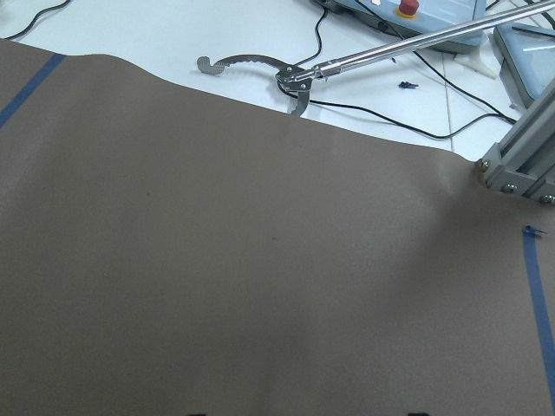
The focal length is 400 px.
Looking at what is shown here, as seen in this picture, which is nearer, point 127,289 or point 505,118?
point 127,289

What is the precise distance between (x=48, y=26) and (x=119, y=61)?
27.1 centimetres

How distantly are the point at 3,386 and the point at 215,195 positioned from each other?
15.8 cm

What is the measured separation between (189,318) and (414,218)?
0.575 feet

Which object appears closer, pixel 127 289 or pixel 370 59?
pixel 127 289

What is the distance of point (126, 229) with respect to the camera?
25.5cm

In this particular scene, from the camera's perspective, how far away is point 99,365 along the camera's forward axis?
20.7cm

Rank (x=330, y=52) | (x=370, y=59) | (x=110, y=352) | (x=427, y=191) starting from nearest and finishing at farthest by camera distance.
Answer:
(x=110, y=352)
(x=427, y=191)
(x=370, y=59)
(x=330, y=52)

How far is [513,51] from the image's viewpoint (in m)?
0.633

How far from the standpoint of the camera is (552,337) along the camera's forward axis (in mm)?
261

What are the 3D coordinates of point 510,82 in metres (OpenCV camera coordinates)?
(0.361, -0.199, 0.625)

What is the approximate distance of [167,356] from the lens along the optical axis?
0.707ft

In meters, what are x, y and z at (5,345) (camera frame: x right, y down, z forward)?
(-0.139, 0.069, 0.205)

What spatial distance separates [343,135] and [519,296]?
176 mm

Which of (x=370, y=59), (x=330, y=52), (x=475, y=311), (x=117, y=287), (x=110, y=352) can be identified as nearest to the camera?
(x=110, y=352)

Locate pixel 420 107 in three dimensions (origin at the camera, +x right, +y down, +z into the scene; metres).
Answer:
(0.197, -0.143, 0.559)

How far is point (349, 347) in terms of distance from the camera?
23.5 centimetres

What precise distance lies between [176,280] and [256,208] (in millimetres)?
74

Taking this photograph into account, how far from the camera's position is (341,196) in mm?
300

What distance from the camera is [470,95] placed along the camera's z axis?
1.952 feet

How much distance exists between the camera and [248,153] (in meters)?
0.309

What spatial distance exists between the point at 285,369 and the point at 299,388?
1.2 centimetres

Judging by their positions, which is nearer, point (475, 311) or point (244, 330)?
point (244, 330)
